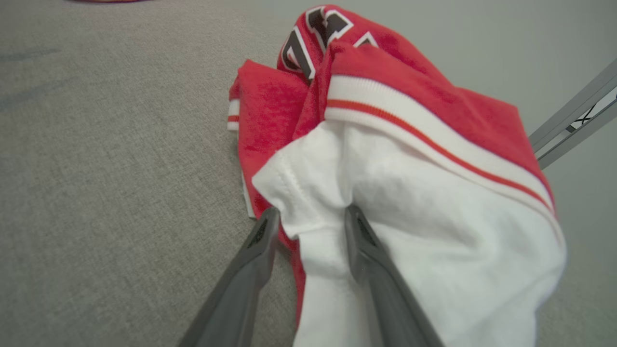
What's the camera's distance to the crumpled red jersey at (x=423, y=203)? Roughly 3 inches.
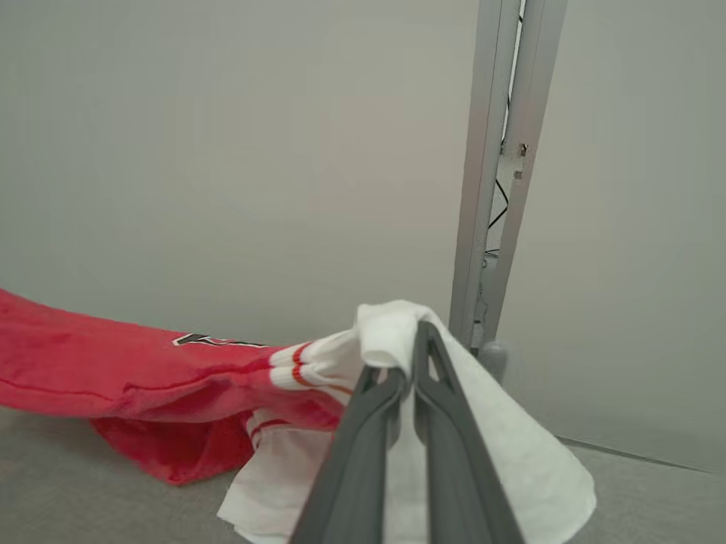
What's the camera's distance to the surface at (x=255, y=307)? Roughly 23 inches.
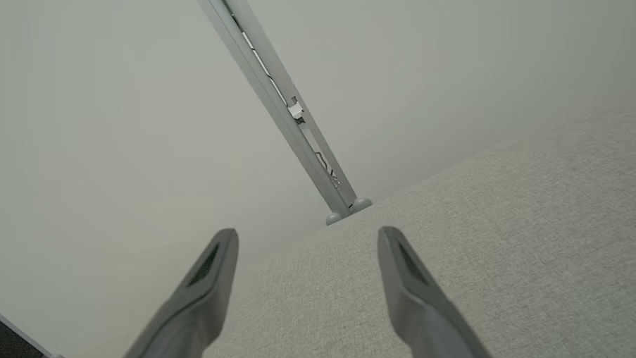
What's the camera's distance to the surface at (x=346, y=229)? Roughly 17 inches.
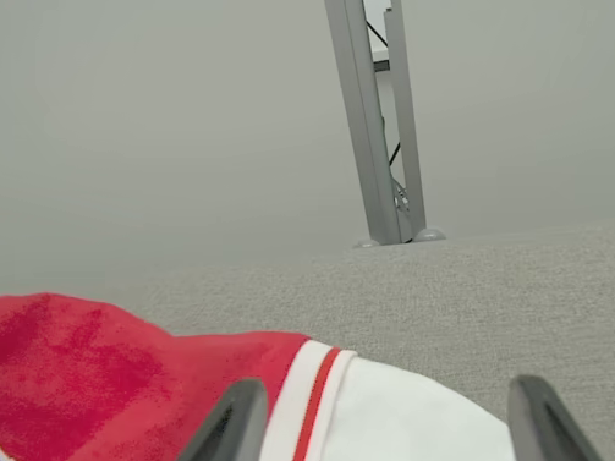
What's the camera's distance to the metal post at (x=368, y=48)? Roughly 24 inches.
